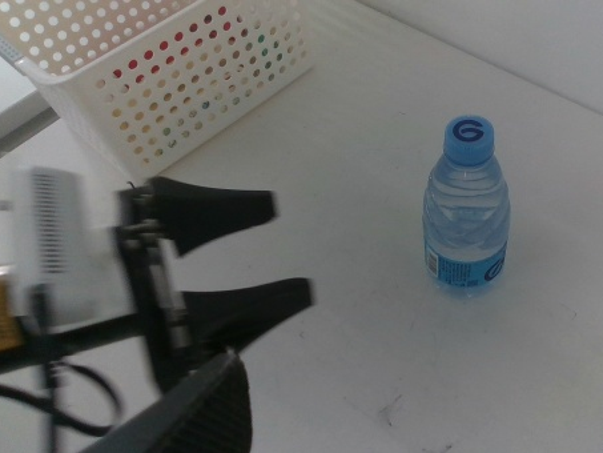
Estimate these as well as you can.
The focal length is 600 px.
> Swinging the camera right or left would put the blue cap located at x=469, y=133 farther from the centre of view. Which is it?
left
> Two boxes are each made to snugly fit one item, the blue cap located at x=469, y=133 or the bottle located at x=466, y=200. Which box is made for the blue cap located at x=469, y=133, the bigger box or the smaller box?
the smaller box
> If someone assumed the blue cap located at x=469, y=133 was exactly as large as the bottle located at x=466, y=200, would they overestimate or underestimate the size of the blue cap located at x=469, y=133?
overestimate
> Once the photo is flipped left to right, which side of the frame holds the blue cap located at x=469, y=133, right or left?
left
